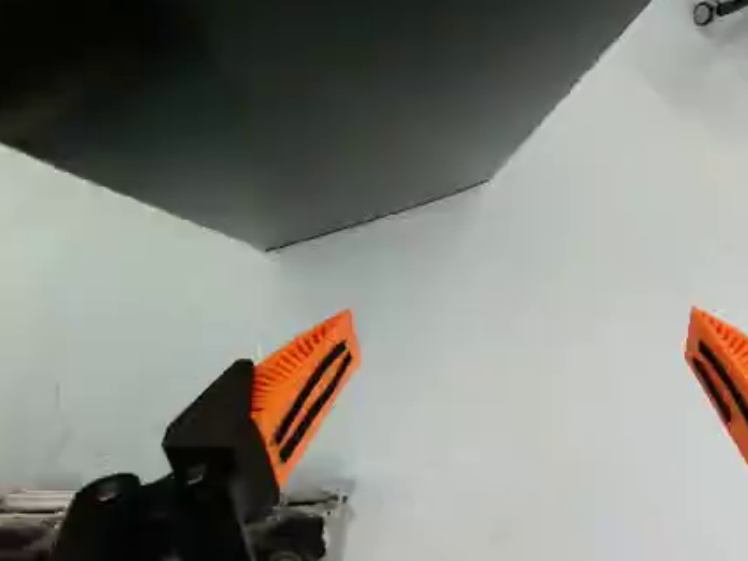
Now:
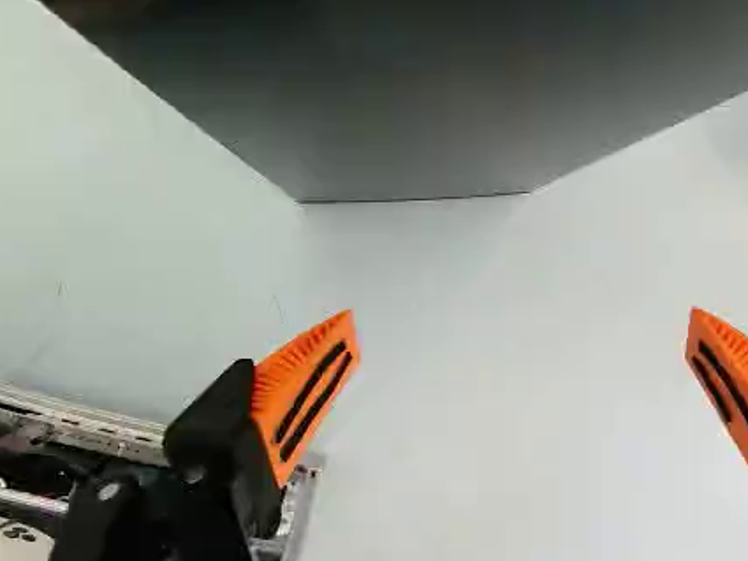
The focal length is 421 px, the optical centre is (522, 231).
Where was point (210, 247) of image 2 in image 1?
[189, 312]
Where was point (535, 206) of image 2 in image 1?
[497, 193]
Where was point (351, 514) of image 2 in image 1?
[394, 530]
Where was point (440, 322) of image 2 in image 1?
[433, 327]
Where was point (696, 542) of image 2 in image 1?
[734, 471]
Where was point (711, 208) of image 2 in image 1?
[669, 152]
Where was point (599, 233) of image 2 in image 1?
[565, 203]
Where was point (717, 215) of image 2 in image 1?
[676, 157]
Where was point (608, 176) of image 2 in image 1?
[560, 147]
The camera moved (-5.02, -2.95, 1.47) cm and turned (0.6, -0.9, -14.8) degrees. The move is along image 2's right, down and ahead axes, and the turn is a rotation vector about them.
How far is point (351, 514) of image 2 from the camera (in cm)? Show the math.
In image 1: (394, 530)
Lens distortion: small
Without the rotation = (394, 530) rotated by (-0.6, 0.9, 14.8) degrees = (328, 493)
Disparity in x = 328 − 351 = -23 px
Pixels from centre = 328 − 522 = -194 px
Depth = (focal length × move right − pixels from centre × move ahead) / disparity = (421 × (-5.02) − (-194) × 1.47) / (-23) = (-2113.42 − (-285.18)) / (-23) = -1828.24 / (-23) = 79.5 cm
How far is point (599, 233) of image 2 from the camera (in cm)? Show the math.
In image 1: (565, 203)
Lens distortion: small
Without the rotation = (565, 203) rotated by (-0.6, 0.9, 14.8) degrees = (577, 220)
Disparity in x = 577 − 599 = -22 px
Pixels from centre = 577 − 522 = 55 px
Depth = (focal length × move right − pixels from centre × move ahead) / disparity = (421 × (-5.02) − 55 × 1.47) / (-22) = (-2113.42 − 80.85) / (-22) = -2194.27 / (-22) = 99.7 cm
